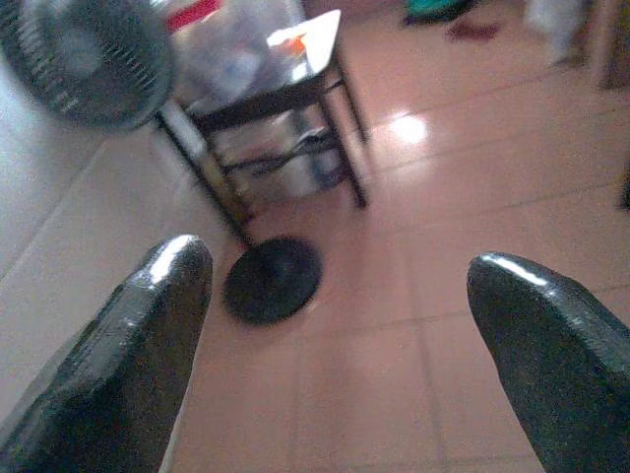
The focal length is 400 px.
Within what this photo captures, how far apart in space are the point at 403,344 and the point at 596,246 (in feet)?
1.532

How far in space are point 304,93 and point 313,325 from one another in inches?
21.99

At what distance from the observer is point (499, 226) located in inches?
39.02

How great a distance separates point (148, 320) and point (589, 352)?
0.070 meters

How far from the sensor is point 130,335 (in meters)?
0.062

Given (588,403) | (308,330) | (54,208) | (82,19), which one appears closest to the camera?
(588,403)

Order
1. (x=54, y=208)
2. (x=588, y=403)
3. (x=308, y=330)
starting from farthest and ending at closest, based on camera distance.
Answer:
(x=308, y=330)
(x=54, y=208)
(x=588, y=403)

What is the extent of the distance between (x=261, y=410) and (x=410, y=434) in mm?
330

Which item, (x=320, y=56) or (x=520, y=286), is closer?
(x=520, y=286)

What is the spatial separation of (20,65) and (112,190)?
0.302m

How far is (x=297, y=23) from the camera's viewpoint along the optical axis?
3.741ft

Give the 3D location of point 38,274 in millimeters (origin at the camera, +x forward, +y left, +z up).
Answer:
(693, 485, -67)

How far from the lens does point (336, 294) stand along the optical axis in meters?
1.036

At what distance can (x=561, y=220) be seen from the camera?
0.935 m

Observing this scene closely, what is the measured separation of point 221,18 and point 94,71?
31.0cm

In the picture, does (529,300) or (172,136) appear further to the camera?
(172,136)

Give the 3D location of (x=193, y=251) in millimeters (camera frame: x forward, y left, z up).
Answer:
(90, 28, -4)

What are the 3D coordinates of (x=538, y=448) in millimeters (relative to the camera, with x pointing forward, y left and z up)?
(77, -43, -41)

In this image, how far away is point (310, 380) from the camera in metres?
0.906

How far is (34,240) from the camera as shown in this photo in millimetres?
700

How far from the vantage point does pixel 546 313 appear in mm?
71

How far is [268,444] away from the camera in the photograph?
2.797 feet

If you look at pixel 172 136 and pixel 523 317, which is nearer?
pixel 523 317
